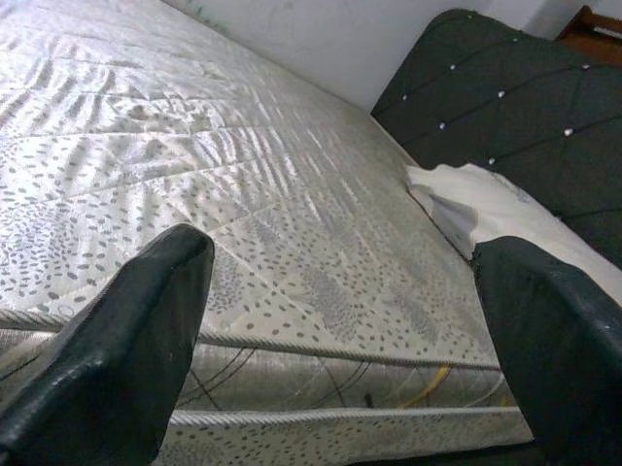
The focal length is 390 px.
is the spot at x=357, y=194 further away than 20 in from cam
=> Yes
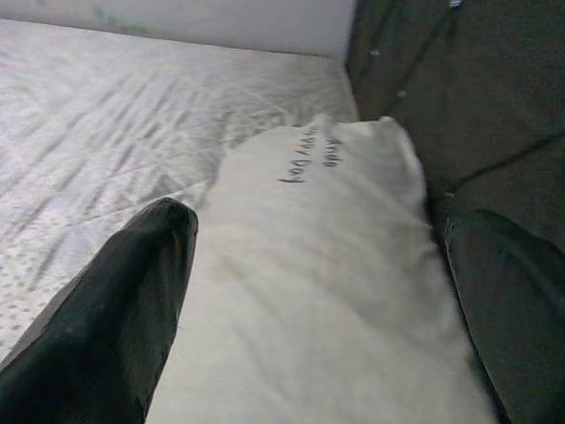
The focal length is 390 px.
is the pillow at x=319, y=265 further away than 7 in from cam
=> Yes
